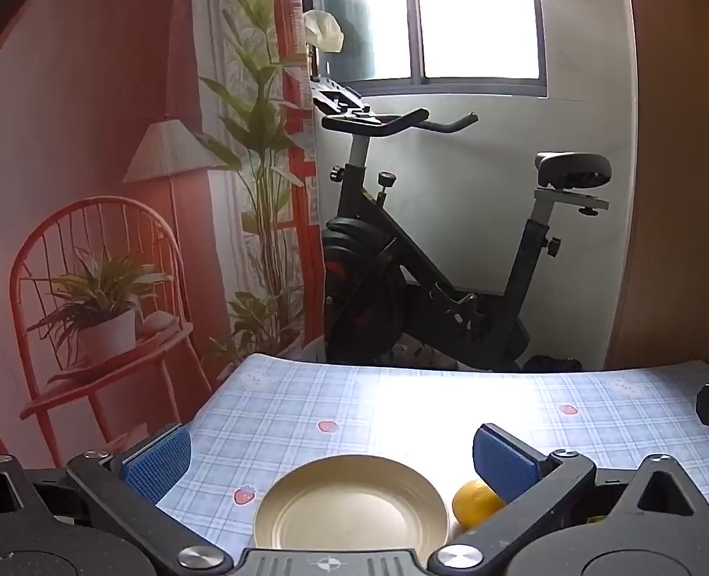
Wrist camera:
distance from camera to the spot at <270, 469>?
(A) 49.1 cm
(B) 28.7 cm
(A)
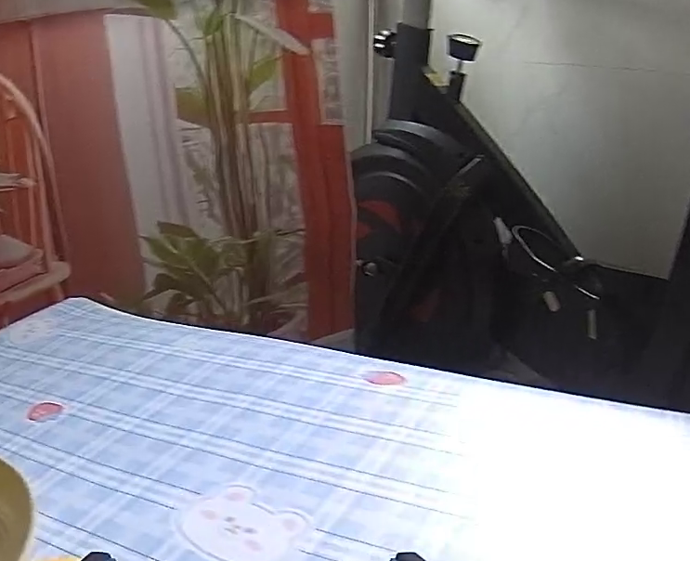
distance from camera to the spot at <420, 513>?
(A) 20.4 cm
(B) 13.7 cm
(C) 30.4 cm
(C)
